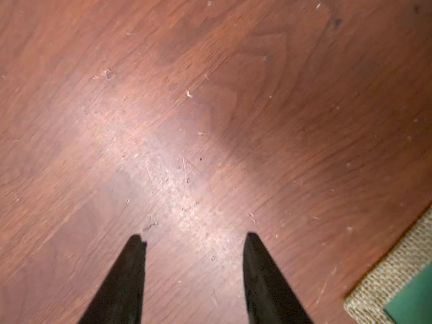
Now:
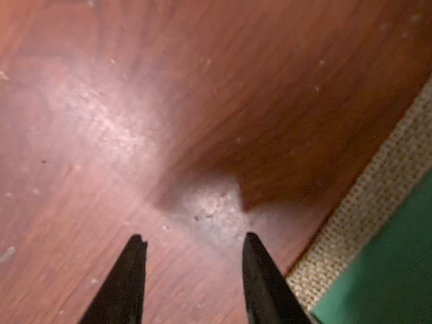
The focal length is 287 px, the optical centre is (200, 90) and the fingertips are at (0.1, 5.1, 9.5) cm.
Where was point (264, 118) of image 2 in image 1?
[369, 153]
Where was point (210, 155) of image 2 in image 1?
[326, 172]
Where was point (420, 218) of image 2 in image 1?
out of view
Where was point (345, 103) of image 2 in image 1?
[427, 150]
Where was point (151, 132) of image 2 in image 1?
[287, 149]
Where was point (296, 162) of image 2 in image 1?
[387, 187]
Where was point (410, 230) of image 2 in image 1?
out of view
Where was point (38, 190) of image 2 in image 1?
[189, 181]
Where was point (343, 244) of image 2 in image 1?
[417, 254]
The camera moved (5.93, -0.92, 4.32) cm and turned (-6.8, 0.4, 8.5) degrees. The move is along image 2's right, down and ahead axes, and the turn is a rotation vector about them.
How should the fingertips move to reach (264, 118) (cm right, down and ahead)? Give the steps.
Match in image 1: (369, 153)
Lens distortion: small
With the camera's turn undone = (369, 153) rotated by (6.8, -0.4, -8.5) degrees = (369, 93)
Parallax in x = 369 - 264 = 105 px
Pixels from centre = 369 - 200 = 169 px
Depth = (focal length * move right - pixels from centre * move ahead) / parallax = (287 * 5.93 - 169 * 4.32) / 105 = (1701.91 - 730.08) / 105 = 971.83 / 105 = 9.3 cm
Right of the camera = (x - centre x) * depth / focal length = (264 - 200) * 9.3 / 287 = 2.1 cm
Down from the camera = (y - centre y) * depth / focal length = (118 - 90) * 9.3 / 287 = 0.9 cm
From the fingertips = (right, down, depth) - fingertips = (2.1, 0.9, 9.3) - (0.1, 5.1, 9.5) = (2.0, -4.2, -0.2) cm
Between the fingers? no
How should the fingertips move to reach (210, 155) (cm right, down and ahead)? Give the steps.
Match in image 1: (326, 172)
Lens distortion: small
With the camera's turn undone = (326, 172) rotated by (6.8, -0.4, -8.5) degrees = (329, 117)
Parallax in x = 329 - 210 = 119 px
Pixels from centre = 329 - 200 = 129 px
Depth = (focal length * move right - pixels from centre * move ahead) / parallax = (287 * 5.93 - 129 * 4.32) / 119 = (1701.91 - 557.28) / 119 = 1144.63 / 119 = 9.6 cm
Right of the camera ≈ 0.3 cm
Down from the camera ≈ 2.0 cm
From the fingertips = (right, down, depth) - fingertips = (0.3, 2.0, 9.6) - (0.1, 5.1, 9.5) = (0.2, -3.1, 0.1) cm
Between the fingers? no
